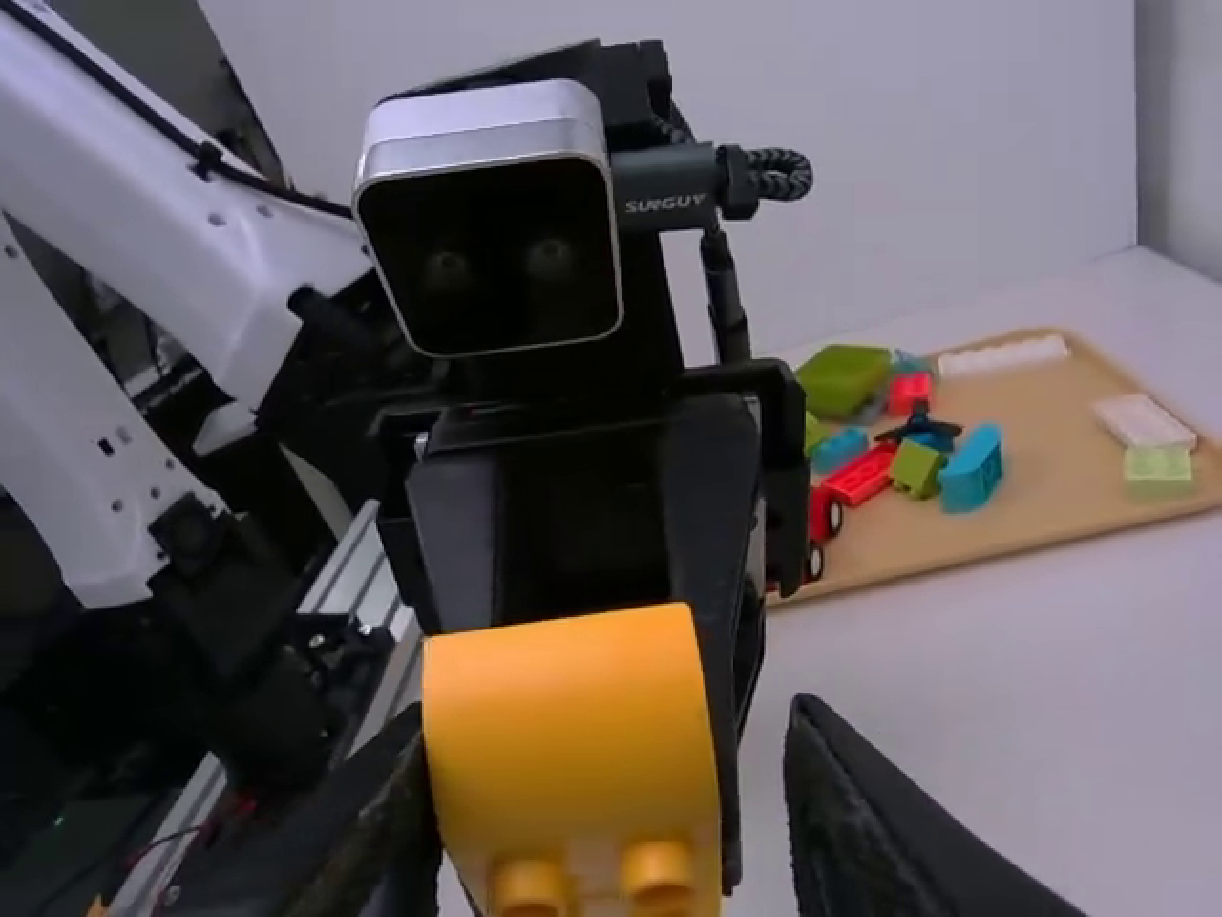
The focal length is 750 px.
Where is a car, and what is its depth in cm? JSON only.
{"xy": [825, 520], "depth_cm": 50.2}
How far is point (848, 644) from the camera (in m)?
0.436
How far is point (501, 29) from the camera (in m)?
0.671
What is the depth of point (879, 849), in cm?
6.2
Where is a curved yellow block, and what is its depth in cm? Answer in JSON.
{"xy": [566, 726], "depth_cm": 8.3}
